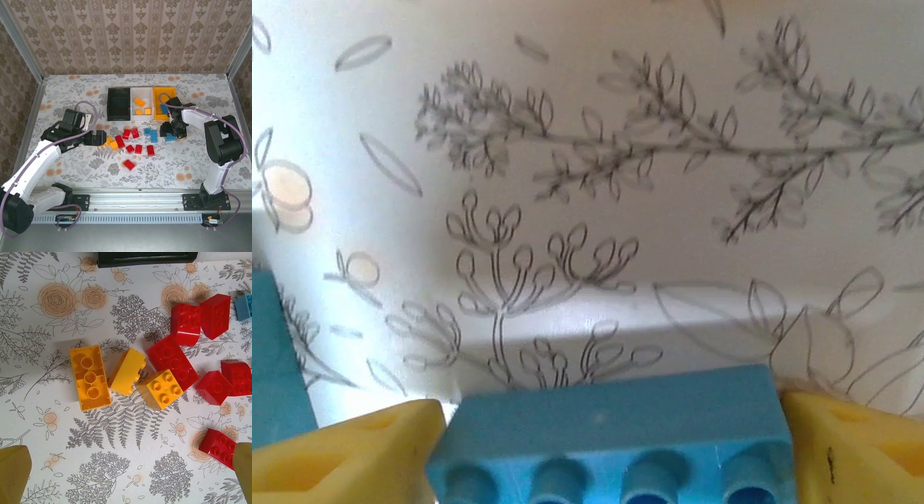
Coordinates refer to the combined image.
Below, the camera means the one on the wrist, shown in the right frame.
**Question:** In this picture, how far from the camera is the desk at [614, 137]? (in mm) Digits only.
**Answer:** 75

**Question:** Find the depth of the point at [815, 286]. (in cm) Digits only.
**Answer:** 8.0

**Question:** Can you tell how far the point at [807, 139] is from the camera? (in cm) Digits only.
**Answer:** 7.1

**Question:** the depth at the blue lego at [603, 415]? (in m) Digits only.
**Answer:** 0.086

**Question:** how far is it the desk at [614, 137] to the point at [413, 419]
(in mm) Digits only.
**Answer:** 60

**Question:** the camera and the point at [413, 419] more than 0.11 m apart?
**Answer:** no

